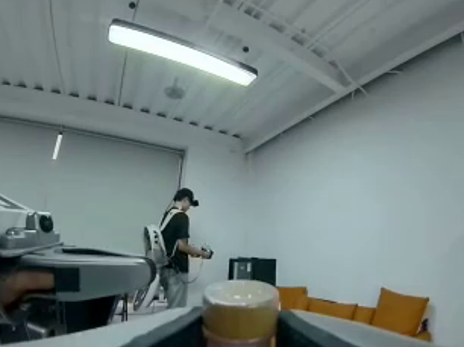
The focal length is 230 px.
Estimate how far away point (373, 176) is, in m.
2.002
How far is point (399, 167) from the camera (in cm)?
177.3
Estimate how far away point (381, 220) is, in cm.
187.3
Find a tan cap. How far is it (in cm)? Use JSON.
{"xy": [238, 309], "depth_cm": 8.9}
